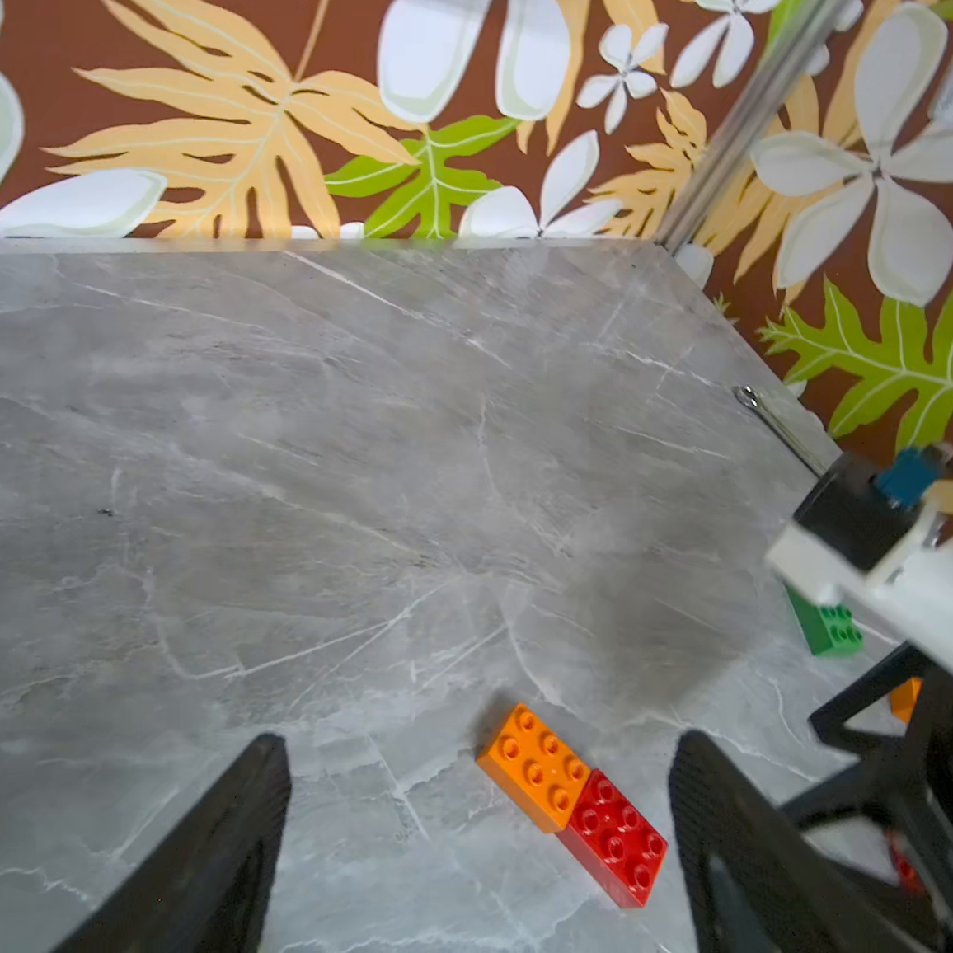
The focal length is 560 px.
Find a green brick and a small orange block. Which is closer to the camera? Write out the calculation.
Green brick: pixel (832, 635), depth ≈ 40.5 cm
Small orange block: pixel (529, 762), depth ≈ 27.7 cm
Compare the depths: 27.7 < 40.5
Closer: small orange block
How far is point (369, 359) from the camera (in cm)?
42.0
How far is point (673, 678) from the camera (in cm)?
35.8
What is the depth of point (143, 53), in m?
0.350
